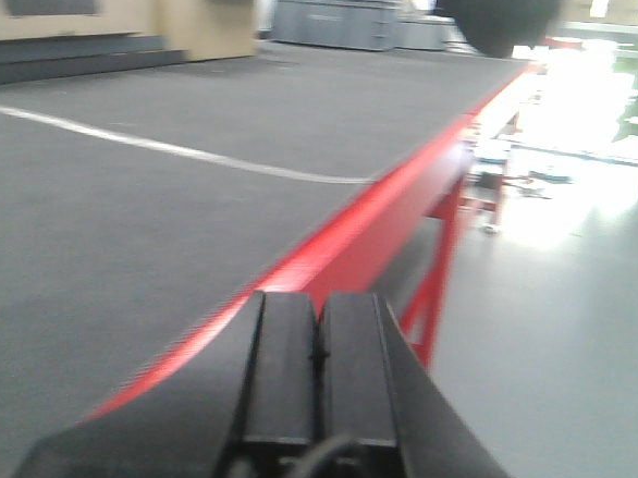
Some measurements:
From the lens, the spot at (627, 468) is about 130.6 centimetres away.
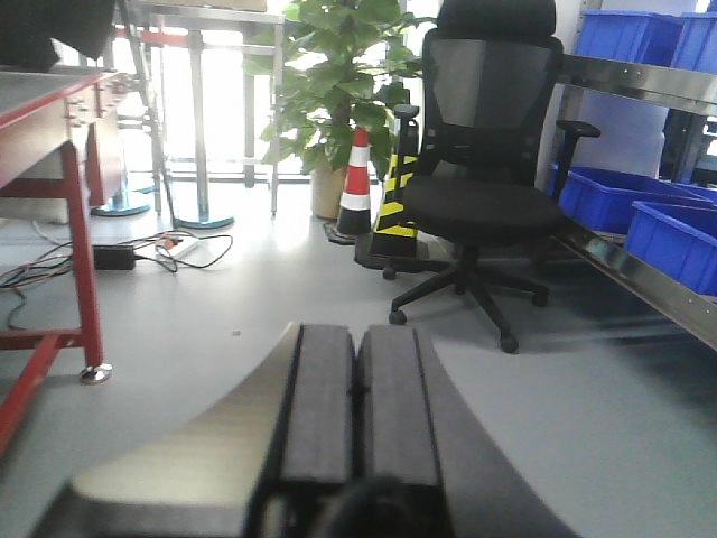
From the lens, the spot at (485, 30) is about 193.1 centimetres away.
